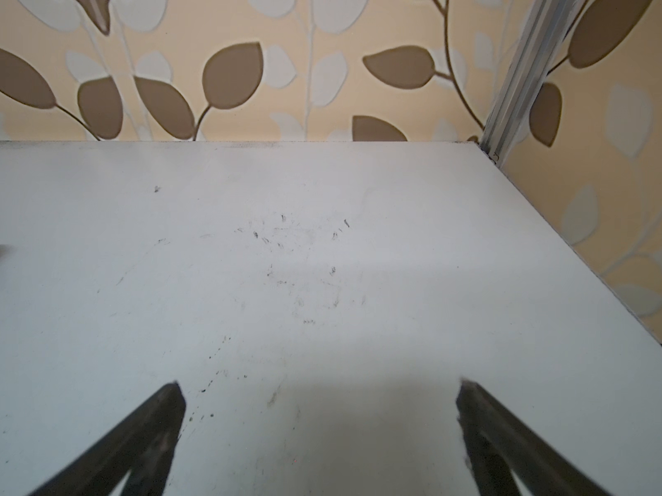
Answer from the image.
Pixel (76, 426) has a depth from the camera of 16.4 centimetres.
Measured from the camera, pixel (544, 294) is 25.5 centimetres away.
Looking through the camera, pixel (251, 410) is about 17.6 centimetres away.
